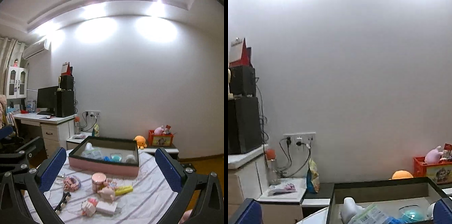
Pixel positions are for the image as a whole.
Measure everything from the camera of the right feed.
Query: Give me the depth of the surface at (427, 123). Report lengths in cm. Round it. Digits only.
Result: 148
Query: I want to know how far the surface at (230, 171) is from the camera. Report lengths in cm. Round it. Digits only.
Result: 101
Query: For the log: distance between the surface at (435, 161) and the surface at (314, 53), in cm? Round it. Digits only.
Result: 118
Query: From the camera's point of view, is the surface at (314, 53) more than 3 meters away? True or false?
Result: False.
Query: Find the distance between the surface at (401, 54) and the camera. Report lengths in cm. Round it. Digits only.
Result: 148
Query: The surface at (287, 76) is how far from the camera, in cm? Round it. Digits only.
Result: 153
